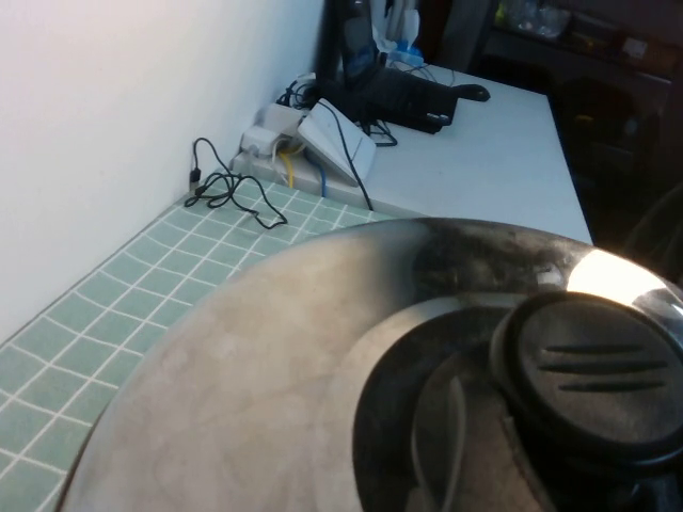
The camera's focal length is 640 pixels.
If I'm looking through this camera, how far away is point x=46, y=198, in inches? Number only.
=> 20.7
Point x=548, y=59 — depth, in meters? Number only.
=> 1.956
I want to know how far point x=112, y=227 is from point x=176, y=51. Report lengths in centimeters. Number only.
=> 18.6
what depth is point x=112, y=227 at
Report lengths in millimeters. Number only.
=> 649
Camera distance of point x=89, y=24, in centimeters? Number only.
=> 49.0
